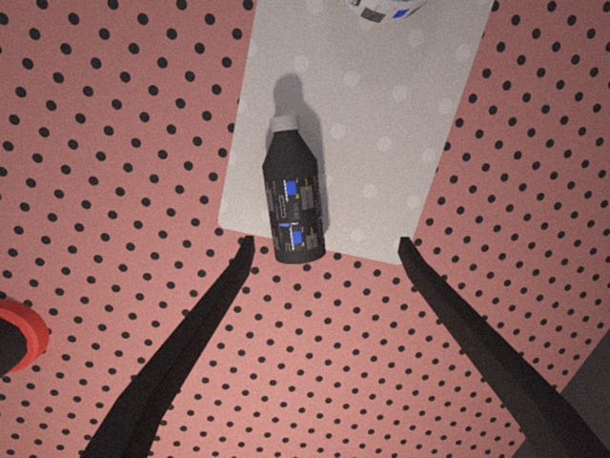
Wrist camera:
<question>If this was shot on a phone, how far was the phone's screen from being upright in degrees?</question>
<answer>74</answer>
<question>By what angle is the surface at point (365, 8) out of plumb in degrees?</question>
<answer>2</answer>
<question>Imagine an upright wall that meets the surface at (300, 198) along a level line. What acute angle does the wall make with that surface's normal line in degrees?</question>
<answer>12</answer>
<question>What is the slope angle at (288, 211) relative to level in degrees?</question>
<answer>16</answer>
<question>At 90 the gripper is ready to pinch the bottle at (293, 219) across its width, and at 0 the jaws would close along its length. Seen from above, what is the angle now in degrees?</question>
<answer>83</answer>
